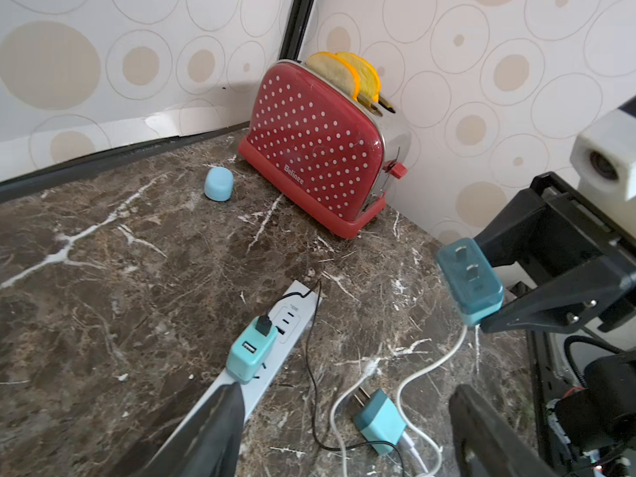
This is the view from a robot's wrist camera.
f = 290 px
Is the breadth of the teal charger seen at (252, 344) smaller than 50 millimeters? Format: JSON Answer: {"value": true}
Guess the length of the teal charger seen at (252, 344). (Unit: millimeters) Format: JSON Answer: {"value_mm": 59}
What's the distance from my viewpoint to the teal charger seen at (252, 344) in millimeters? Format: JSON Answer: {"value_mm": 256}
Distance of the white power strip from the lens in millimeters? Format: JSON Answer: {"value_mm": 347}
